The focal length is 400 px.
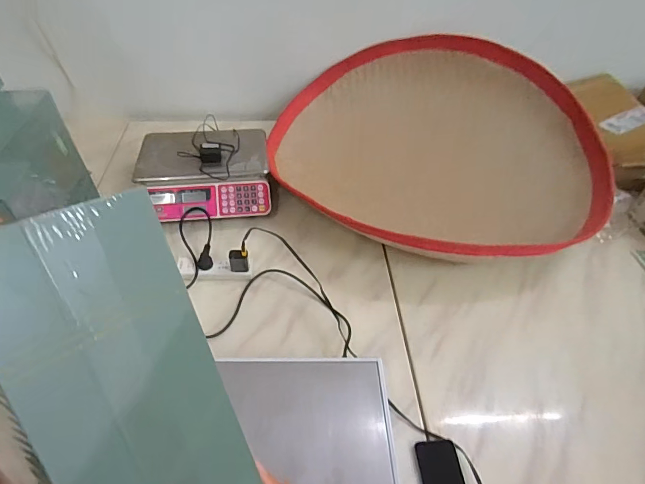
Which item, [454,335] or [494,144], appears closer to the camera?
[454,335]

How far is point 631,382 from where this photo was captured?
800 mm

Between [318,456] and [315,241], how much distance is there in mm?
541

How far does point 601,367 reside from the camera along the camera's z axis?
2.679ft

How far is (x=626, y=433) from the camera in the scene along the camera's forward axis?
74.0 cm

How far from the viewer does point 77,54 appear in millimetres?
1277

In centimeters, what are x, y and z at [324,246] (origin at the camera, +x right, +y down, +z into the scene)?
(0.3, 1.2, 99.7)

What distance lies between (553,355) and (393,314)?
0.33m

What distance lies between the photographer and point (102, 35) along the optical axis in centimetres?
129.5

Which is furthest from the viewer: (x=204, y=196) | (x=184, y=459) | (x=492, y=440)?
(x=204, y=196)

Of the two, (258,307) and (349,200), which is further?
(349,200)

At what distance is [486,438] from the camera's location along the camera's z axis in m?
0.72

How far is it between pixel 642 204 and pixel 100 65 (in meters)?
1.69

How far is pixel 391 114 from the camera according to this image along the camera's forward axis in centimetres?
131.7

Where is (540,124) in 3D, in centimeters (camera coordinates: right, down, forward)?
(60.4, -32.7, 114.1)

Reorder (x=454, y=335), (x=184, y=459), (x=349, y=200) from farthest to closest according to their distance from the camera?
(x=349, y=200) → (x=454, y=335) → (x=184, y=459)

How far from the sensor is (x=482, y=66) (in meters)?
1.23

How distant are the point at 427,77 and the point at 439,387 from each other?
95.9 cm

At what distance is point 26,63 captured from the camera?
3.927 feet

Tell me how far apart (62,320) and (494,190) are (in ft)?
3.72

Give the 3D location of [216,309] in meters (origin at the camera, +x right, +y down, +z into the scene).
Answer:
(-0.231, 0.148, 0.857)

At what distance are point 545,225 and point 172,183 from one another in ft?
3.06
